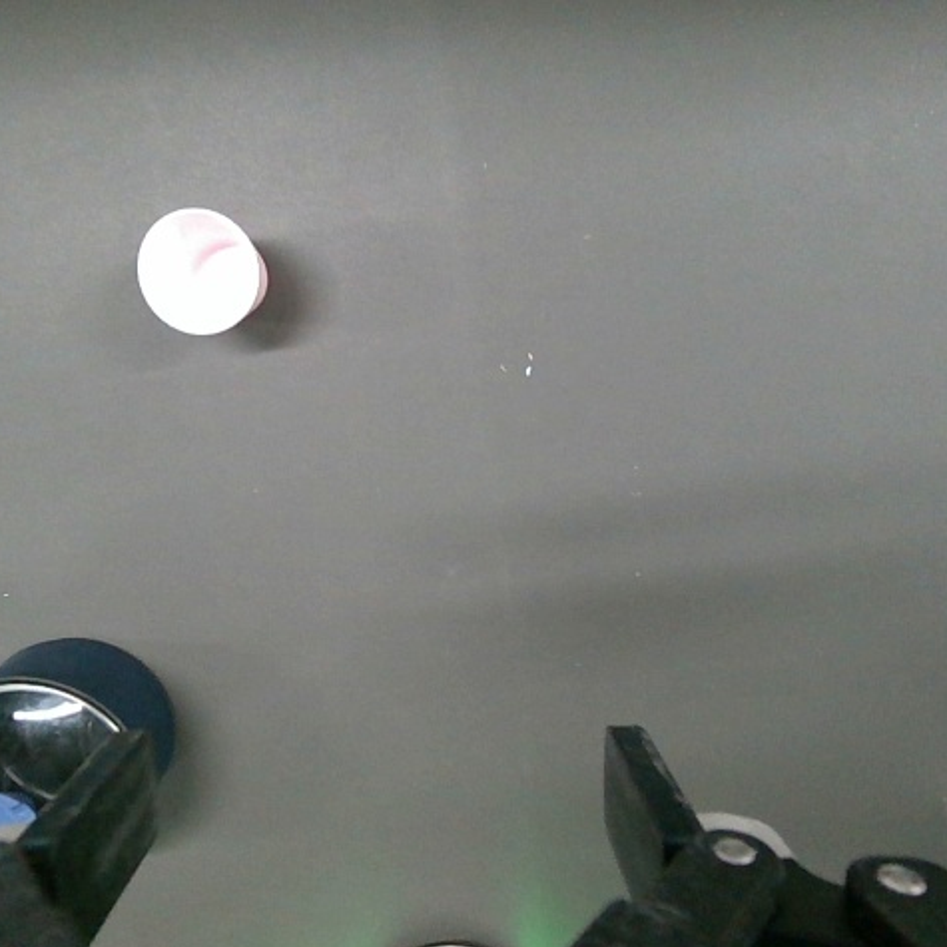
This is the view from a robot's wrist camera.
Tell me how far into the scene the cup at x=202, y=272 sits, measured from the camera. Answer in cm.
50.4 cm
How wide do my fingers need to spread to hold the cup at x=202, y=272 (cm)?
8.1 cm
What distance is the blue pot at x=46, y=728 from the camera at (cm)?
55.7 cm
